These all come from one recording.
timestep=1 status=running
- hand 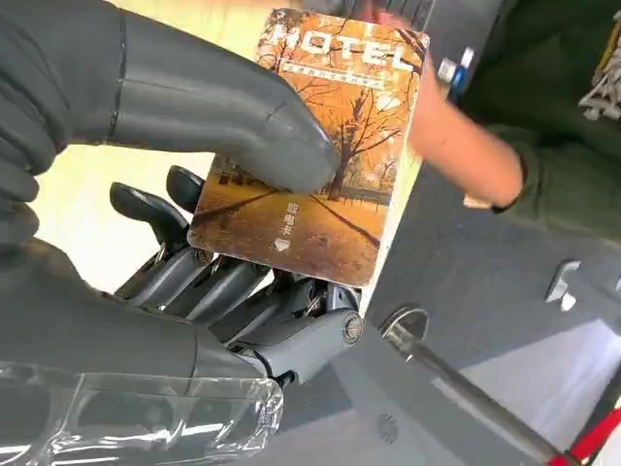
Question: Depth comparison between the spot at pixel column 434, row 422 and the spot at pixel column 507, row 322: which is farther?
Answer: Farther: the spot at pixel column 507, row 322

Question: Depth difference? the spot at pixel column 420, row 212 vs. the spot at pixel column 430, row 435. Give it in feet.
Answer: I'd say 2.0ft.

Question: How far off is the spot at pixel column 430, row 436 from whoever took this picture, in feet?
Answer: 3.8ft or so.

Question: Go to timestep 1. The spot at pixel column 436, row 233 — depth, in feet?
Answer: It's 6.2ft away.

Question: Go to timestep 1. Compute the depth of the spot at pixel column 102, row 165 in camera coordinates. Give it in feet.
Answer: 1.0ft.

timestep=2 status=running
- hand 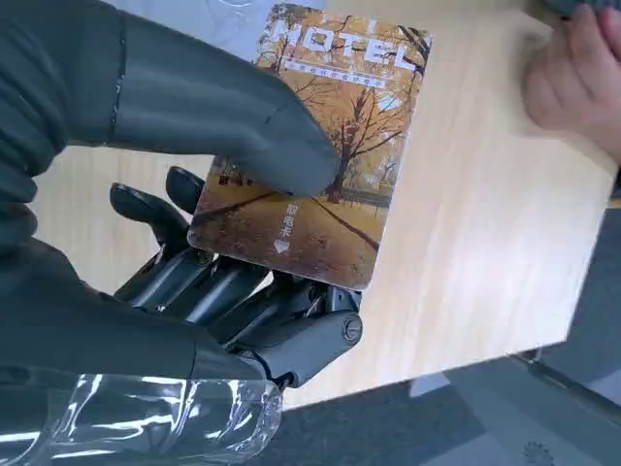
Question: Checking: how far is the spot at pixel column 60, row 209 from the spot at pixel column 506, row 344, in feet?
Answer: Estimated: 1.5ft.

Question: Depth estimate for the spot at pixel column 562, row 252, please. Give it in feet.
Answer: It's about 1.5ft away.

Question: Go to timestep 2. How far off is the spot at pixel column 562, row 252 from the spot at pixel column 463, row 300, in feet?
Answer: Approximately 0.5ft.

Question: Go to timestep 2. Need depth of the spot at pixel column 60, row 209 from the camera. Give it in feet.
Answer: Around 0.7ft.

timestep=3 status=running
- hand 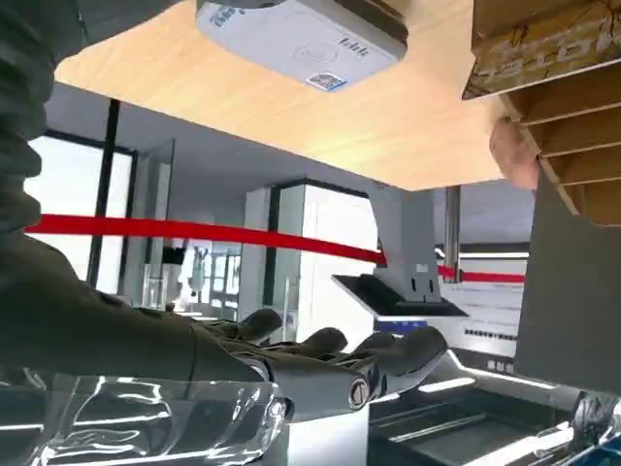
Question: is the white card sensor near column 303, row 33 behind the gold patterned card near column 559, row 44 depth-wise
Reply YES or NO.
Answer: YES

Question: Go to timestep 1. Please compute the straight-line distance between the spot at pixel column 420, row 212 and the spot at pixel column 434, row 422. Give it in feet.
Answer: Estimated: 2.8ft.

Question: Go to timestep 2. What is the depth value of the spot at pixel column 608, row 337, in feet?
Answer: 7.9ft.

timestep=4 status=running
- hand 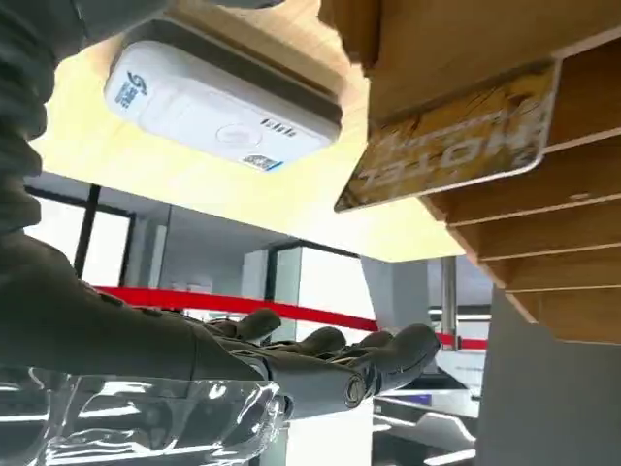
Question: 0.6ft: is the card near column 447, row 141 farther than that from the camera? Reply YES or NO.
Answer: NO

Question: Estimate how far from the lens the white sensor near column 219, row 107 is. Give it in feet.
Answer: Maybe 0.8ft.

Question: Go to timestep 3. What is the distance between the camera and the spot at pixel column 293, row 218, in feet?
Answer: 13.2ft or so.

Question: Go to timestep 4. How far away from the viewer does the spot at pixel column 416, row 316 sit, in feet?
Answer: Looks like 5.0ft.

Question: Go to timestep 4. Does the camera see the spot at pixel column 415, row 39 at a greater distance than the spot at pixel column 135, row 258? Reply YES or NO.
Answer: NO

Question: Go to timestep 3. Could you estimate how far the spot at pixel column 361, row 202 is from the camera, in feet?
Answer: About 14.0ft from the camera.

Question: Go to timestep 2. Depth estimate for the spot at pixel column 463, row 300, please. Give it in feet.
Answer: Approximately 1.3ft.

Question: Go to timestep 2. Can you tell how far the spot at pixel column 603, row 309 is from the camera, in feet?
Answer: It's about 7.4ft away.

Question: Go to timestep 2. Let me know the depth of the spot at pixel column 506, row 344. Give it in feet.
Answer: Estimated at 1.5ft.

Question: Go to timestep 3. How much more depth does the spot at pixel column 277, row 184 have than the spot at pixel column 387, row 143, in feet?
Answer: Just about 12.2ft.

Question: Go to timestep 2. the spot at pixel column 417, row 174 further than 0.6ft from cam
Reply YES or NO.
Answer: YES

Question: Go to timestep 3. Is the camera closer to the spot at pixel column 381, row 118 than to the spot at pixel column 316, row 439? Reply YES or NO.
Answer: YES

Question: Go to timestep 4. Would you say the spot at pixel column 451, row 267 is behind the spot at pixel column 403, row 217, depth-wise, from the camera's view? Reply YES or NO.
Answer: YES

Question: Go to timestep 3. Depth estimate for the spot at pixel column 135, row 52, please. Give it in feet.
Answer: I'd estimate 1.2ft.

